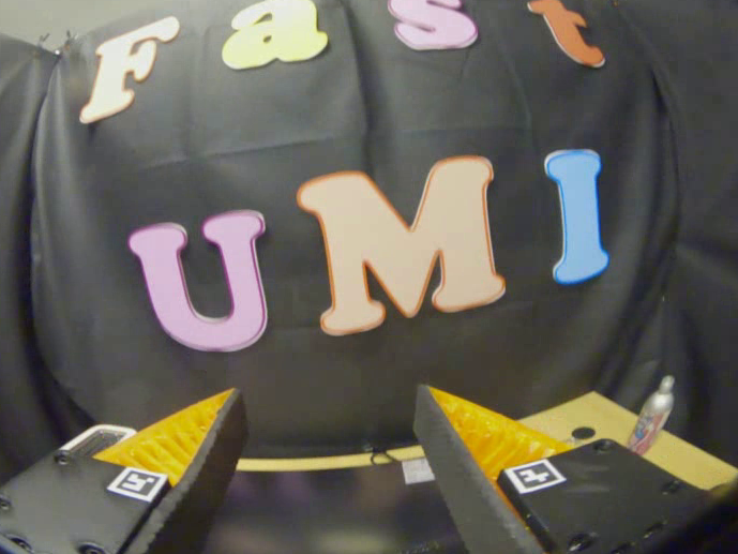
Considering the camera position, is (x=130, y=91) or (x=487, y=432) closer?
(x=487, y=432)

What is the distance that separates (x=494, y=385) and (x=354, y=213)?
497 millimetres

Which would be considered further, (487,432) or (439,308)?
(439,308)

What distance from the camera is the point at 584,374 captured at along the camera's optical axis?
0.71m

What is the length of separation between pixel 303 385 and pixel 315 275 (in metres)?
0.25

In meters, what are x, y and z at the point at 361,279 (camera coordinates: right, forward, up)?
(-0.013, 0.620, -0.005)

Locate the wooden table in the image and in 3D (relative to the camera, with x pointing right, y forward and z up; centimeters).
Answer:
[595, 417], at (51.7, 60.9, -36.9)

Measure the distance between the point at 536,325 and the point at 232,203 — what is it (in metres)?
0.66

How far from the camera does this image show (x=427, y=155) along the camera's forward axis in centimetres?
59.3

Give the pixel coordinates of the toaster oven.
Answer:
(327, 520)

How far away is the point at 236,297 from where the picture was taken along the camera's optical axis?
0.61 m

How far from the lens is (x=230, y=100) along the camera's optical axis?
554mm

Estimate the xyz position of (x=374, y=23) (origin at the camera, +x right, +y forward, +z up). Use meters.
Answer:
(0.028, 0.538, 0.592)

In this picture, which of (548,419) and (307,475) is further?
(548,419)

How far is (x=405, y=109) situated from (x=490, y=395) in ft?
2.23

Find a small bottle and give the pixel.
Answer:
(652, 414)

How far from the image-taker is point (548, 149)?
609 millimetres

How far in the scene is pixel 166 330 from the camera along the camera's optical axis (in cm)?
61.3

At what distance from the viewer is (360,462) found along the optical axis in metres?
0.64

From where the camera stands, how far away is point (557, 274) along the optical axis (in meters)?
0.66
